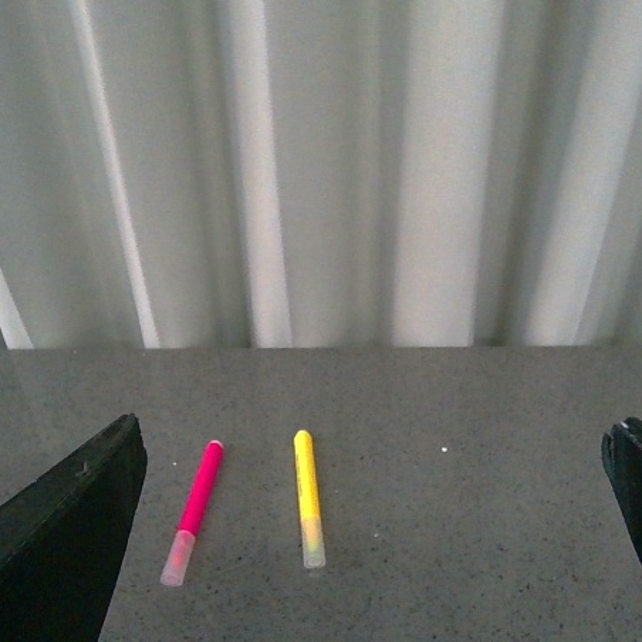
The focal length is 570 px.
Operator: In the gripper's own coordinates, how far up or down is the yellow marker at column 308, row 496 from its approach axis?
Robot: Down by 28 cm.
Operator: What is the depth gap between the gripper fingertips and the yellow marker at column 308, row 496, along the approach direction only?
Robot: 24 cm.
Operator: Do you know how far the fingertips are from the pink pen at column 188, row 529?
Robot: 37 cm.
